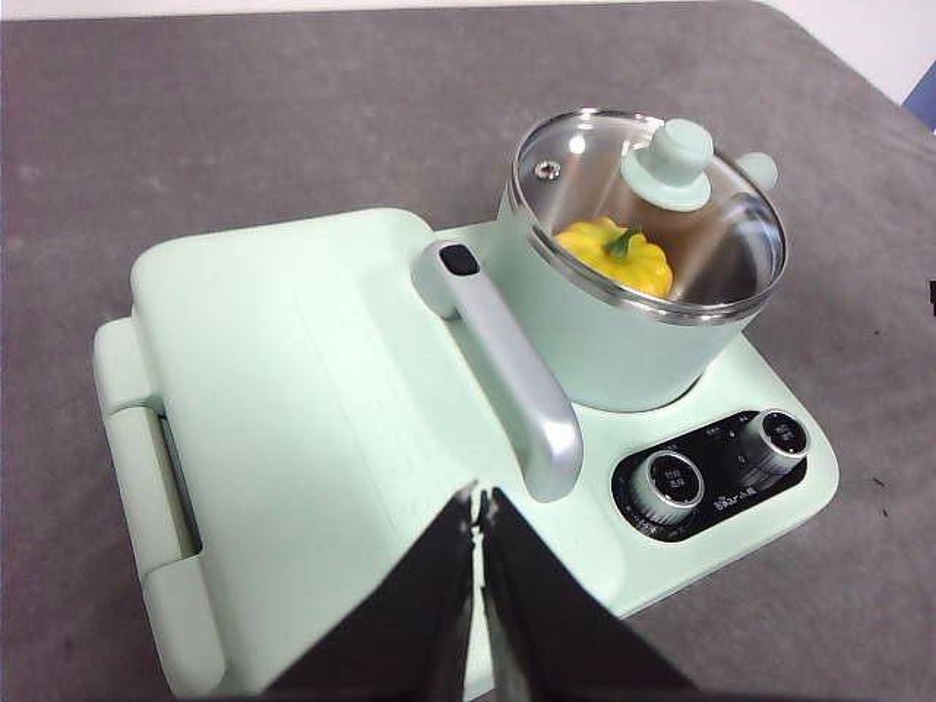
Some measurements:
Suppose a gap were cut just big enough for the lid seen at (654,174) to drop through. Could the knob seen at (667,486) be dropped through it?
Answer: yes
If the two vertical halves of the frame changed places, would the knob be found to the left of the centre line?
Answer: yes
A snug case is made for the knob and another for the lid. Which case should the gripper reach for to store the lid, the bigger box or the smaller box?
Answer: the bigger box
